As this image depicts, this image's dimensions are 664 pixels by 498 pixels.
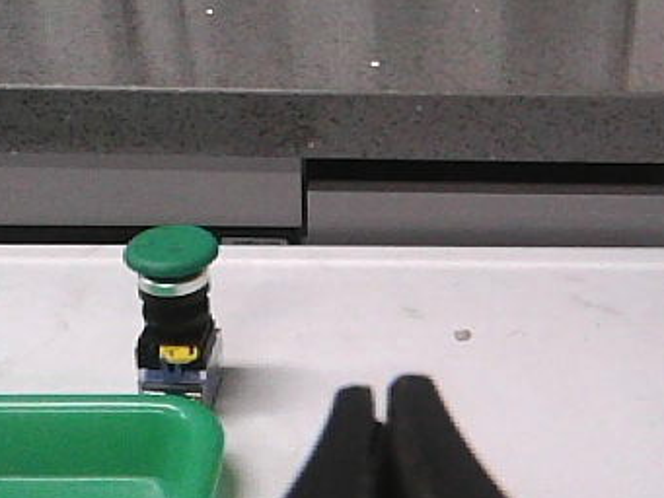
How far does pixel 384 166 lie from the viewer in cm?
55.4

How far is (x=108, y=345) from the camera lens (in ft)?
1.57

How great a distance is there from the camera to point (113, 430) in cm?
39.2

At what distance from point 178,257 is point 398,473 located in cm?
31.4

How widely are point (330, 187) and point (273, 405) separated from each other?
0.16 meters

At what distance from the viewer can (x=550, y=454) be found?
0.40 metres

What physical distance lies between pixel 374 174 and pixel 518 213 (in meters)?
0.09

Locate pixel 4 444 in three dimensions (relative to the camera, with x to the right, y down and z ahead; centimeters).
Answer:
(-12.9, 7.7, 39.4)

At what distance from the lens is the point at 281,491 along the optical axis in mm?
386

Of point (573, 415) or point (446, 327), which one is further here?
point (446, 327)

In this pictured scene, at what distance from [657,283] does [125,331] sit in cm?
28.5

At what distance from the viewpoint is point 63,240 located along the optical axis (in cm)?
57.9

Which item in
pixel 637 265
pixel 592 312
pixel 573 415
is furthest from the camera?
pixel 637 265

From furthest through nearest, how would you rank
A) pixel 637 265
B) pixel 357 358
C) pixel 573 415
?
pixel 637 265
pixel 357 358
pixel 573 415

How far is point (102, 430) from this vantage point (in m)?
0.39

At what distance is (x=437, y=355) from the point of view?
1.531 ft

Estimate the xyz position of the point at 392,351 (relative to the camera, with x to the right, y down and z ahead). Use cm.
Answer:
(3.0, 5.0, 47.1)

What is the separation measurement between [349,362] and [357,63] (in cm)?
18.9

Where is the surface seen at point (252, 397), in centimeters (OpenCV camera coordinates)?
(-3.6, 6.7, 44.0)

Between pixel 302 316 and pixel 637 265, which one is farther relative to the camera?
pixel 637 265

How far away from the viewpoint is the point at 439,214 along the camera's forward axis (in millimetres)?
560

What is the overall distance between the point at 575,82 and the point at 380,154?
116 millimetres

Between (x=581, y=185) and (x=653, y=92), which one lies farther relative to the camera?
(x=581, y=185)
